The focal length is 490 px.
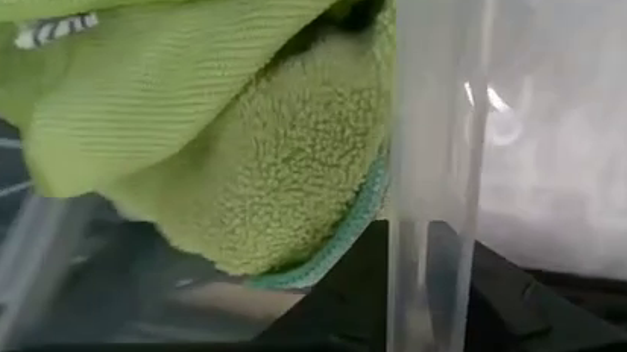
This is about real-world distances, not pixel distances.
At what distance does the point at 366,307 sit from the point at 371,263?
0.051 ft

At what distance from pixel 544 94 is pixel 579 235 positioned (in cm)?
7.3

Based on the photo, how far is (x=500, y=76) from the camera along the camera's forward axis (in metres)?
0.212

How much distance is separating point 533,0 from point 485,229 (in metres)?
0.111

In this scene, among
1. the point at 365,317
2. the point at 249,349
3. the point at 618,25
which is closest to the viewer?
the point at 249,349

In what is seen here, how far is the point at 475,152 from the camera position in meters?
0.229

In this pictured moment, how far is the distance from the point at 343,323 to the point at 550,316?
27 millimetres

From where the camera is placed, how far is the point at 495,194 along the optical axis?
0.769 ft

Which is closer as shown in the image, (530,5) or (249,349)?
(249,349)

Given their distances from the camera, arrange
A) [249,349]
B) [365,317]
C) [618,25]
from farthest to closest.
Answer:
[618,25] → [365,317] → [249,349]

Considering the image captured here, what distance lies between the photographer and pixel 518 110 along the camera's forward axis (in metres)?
0.215

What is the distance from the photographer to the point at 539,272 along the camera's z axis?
0.790ft

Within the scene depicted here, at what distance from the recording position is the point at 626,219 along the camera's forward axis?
0.218 metres

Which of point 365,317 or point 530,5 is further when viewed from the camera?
point 530,5

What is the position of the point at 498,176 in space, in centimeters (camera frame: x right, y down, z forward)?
(8.9, 0.0, 23.0)

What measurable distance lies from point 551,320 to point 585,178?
183 mm

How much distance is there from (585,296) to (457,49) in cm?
13.2

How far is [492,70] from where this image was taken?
0.698 feet

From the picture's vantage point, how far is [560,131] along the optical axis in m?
0.213

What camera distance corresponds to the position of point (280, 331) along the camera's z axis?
0.063 meters

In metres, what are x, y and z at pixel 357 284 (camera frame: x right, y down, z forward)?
(0.007, 0.016, 0.074)

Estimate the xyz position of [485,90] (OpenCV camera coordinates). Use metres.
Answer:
(0.078, -0.039, 0.217)

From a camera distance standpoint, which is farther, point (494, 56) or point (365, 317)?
point (494, 56)
